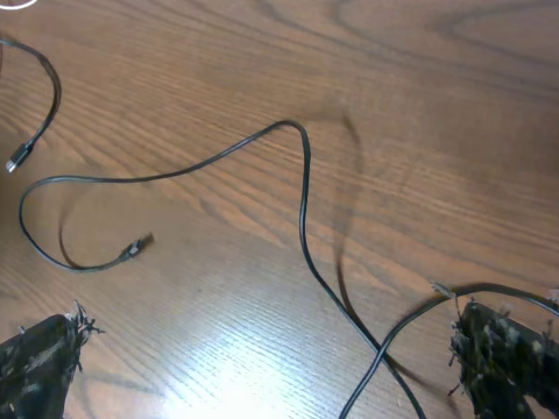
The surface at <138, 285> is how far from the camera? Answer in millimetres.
394
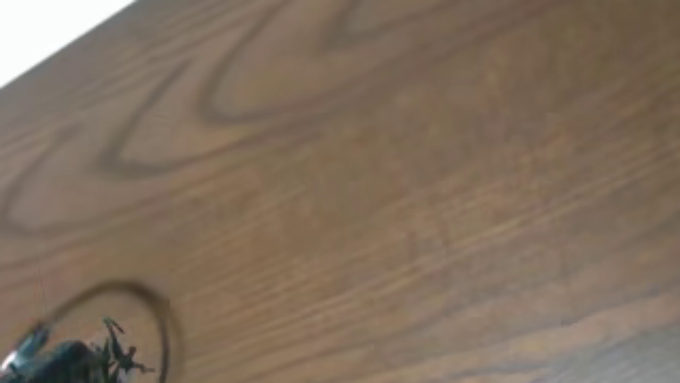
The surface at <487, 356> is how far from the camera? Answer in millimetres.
404
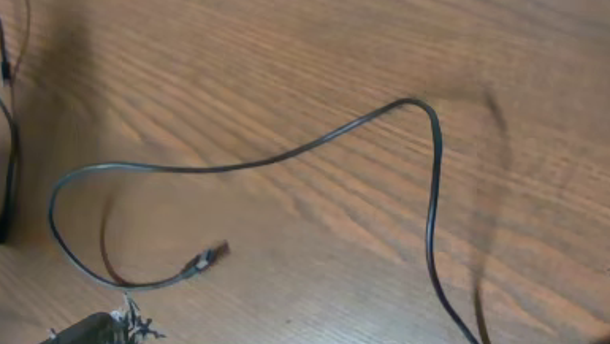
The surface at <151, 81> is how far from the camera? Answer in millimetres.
502
